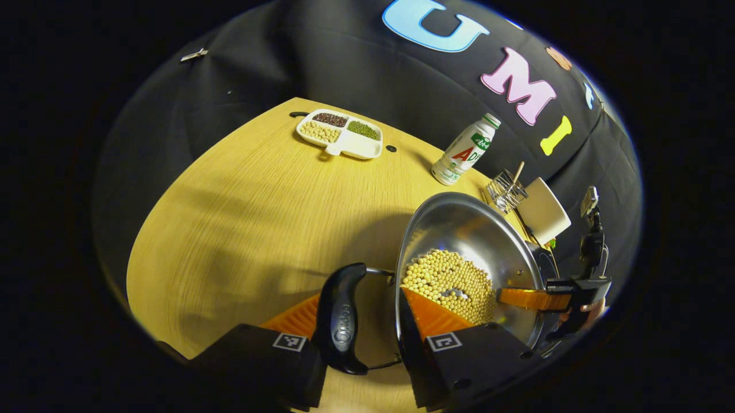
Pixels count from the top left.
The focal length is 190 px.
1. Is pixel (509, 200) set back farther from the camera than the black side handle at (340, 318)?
yep
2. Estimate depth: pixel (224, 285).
9.9 cm
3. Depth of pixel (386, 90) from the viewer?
43.6 cm
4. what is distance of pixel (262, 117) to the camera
26.1 cm
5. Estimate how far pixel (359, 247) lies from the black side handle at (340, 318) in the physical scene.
10.7 cm
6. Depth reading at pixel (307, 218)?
17.9 cm
